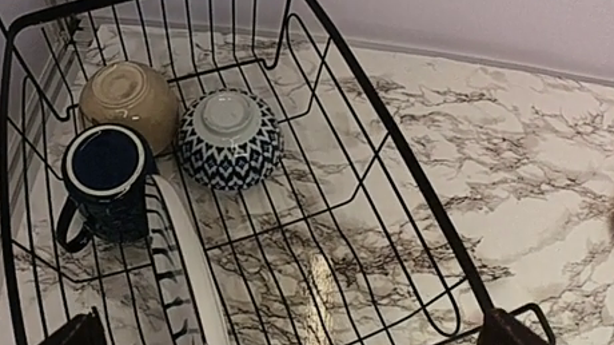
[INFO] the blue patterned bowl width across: 0.10 m
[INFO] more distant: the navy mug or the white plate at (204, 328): The navy mug
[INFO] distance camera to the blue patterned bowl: 0.43 m
